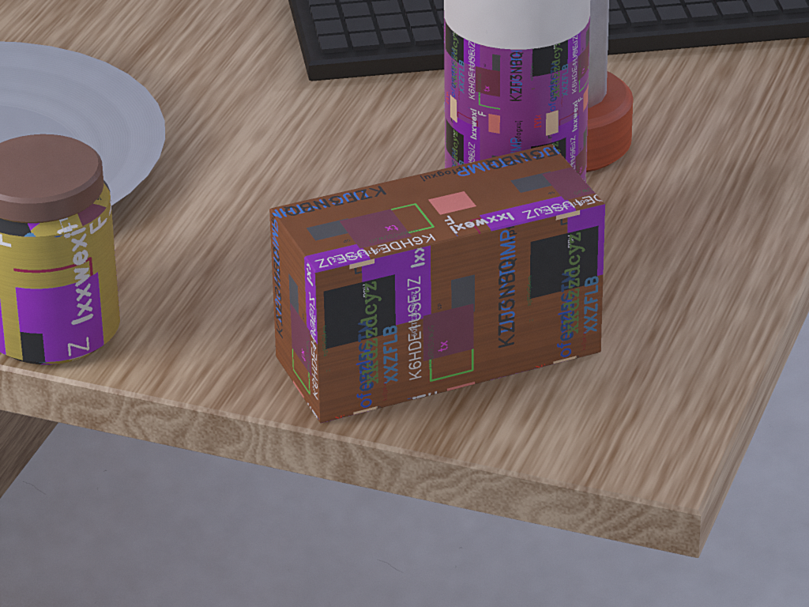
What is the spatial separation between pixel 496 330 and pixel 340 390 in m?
0.09

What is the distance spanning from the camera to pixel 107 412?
5.164 feet

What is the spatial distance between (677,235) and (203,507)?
0.96 metres

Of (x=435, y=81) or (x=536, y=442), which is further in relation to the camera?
(x=435, y=81)

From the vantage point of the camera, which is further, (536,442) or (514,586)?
(514,586)

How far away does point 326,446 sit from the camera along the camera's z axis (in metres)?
1.53

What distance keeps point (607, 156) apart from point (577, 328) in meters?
0.19

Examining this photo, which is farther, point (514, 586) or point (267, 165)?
point (514, 586)

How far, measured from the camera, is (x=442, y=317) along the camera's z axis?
153.2 centimetres

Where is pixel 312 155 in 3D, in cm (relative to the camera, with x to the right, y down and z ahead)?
(-5.3, -8.6, 175.5)

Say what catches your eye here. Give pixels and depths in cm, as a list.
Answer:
- box (437, 281): 151.9 cm

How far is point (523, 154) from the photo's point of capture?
157.4cm

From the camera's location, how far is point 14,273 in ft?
5.08

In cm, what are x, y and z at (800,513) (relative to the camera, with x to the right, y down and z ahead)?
(33.1, 17.5, 253.9)

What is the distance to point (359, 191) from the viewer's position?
154.6 centimetres

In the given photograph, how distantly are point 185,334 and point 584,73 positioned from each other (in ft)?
0.82

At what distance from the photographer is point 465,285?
5.011 ft

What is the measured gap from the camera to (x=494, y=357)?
5.117ft
